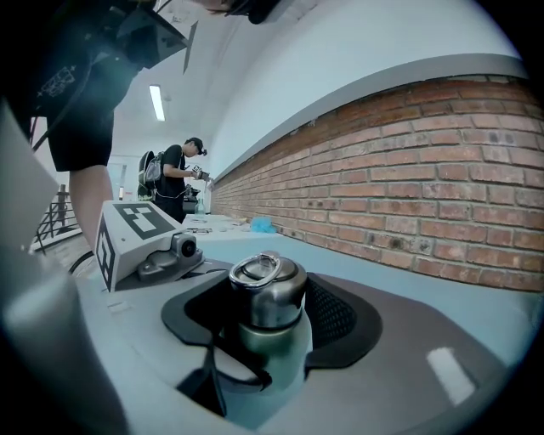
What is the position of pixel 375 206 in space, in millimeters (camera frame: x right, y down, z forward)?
(359, -33, 378)

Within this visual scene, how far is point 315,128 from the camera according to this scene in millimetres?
583

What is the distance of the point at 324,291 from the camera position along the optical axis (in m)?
0.066

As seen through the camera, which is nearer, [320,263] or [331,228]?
[320,263]

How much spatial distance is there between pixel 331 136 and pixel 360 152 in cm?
17.3

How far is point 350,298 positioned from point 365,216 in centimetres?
46.3

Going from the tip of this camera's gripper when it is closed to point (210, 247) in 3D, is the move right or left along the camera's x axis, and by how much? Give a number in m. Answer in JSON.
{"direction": "left", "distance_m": 0.228}

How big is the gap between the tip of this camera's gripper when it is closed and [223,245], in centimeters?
42.8

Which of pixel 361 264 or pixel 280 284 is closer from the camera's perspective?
pixel 280 284

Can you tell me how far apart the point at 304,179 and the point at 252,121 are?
738 mm

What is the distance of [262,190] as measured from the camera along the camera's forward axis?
40.49 inches

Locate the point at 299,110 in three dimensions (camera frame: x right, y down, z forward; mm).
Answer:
(128, -496, 501)

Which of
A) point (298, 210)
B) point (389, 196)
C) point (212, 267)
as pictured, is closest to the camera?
point (212, 267)

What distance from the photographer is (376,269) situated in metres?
0.320

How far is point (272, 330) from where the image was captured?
70mm

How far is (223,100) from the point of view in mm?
1975

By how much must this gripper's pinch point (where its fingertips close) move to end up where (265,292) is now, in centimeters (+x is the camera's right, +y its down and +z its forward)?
(0.3, -0.9, -4.0)

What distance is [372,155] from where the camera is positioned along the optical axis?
0.375 m

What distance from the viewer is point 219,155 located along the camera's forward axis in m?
2.012

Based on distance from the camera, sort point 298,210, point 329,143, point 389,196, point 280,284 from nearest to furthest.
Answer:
point 280,284 < point 389,196 < point 329,143 < point 298,210

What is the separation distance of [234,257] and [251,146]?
86.3cm

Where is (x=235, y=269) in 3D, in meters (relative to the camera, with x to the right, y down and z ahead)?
(-0.024, 0.035, 0.078)

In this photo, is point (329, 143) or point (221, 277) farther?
point (329, 143)

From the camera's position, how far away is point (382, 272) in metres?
0.299

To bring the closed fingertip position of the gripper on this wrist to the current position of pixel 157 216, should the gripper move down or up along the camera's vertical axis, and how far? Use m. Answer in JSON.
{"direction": "up", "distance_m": 0.052}

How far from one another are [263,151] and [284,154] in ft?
0.968

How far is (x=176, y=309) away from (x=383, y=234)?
0.520m
